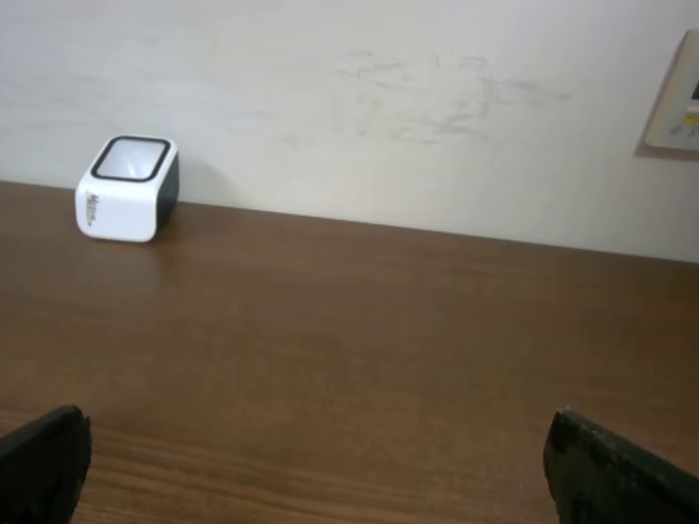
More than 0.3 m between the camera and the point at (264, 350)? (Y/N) Y
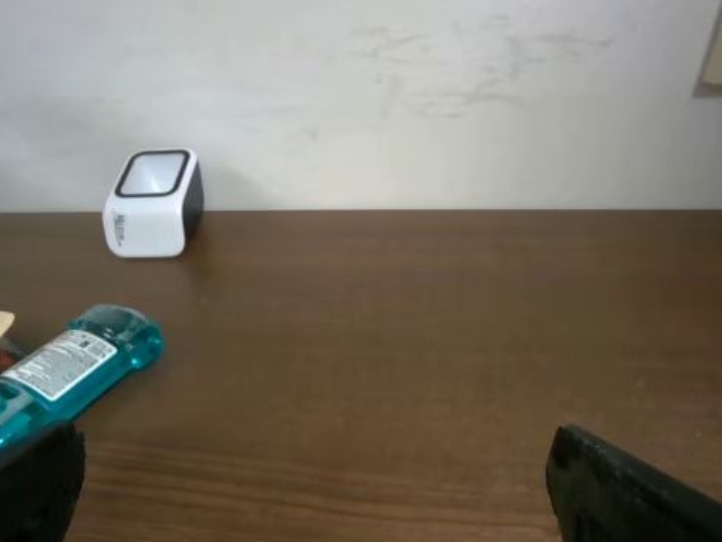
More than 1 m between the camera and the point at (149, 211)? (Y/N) N
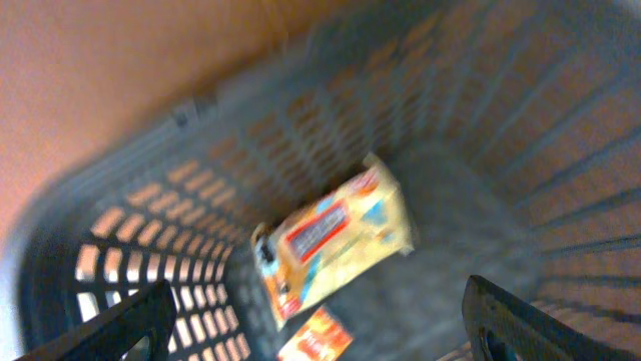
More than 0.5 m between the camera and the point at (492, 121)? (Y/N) N
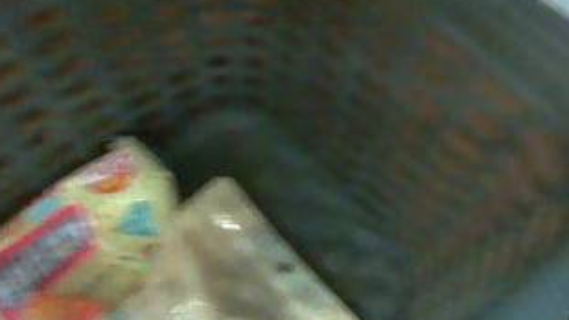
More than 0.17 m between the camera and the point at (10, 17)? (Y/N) Y
